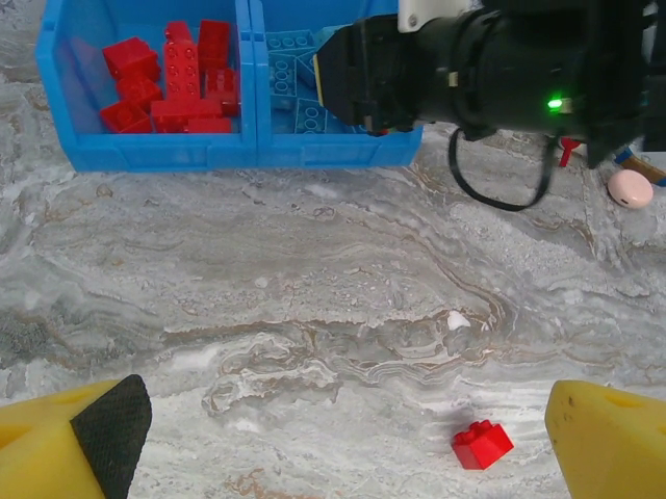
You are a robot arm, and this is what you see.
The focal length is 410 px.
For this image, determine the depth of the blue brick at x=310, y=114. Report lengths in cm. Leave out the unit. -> 42.6
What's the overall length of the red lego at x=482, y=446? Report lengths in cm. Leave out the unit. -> 4.1
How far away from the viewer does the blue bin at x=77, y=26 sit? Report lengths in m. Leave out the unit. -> 0.338
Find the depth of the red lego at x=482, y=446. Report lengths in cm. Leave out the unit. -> 29.5
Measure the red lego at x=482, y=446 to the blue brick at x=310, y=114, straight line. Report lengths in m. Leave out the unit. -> 0.340
